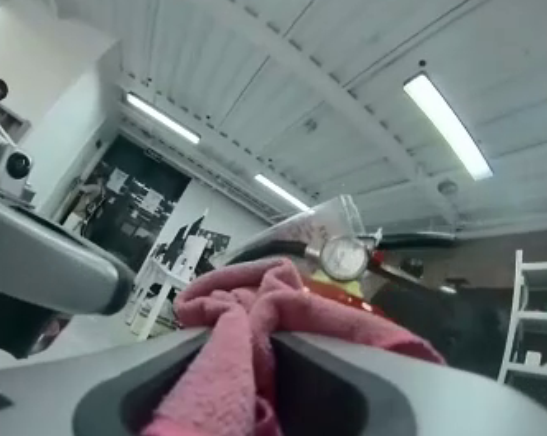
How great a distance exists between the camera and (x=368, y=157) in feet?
9.85

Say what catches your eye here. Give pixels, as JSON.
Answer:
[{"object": "cloth", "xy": [224, 400]}, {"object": "gauge", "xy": [343, 259]}]

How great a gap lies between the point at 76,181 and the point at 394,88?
5419 mm

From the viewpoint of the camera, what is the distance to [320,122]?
281.6 centimetres

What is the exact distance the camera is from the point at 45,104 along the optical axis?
2021 millimetres

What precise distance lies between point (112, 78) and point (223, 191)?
9.340 feet

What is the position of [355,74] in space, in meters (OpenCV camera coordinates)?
(0.770, -1.327, 2.063)

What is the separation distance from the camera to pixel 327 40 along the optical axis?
1.85m

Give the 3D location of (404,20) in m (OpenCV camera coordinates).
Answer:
(1.001, -1.467, 1.441)

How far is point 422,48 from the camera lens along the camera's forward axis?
5.165 ft

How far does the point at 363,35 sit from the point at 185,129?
2.58m

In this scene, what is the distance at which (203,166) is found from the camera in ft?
15.61

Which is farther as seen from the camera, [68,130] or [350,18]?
[68,130]

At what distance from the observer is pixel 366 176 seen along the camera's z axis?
3.37 metres

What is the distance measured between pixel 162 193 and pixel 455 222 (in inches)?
202.86

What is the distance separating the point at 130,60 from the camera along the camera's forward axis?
9.405ft

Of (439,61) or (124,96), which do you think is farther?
(124,96)

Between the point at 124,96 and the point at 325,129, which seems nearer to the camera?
the point at 325,129
